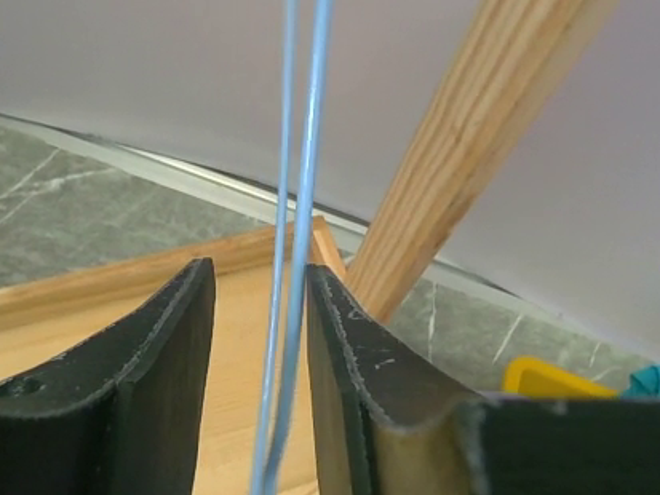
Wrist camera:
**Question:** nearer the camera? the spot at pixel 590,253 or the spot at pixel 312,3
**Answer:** the spot at pixel 312,3

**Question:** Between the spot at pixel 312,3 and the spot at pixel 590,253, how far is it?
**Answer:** 33.8 cm

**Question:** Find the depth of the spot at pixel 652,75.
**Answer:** 42.5 cm

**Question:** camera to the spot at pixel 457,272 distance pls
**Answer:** 66.6 cm

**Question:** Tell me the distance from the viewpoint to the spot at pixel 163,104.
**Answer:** 60.3 cm

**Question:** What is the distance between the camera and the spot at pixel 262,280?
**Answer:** 60.7 cm

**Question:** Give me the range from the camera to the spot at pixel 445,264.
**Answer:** 66.7 cm

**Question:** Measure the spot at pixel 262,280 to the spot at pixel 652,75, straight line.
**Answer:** 36.6 cm

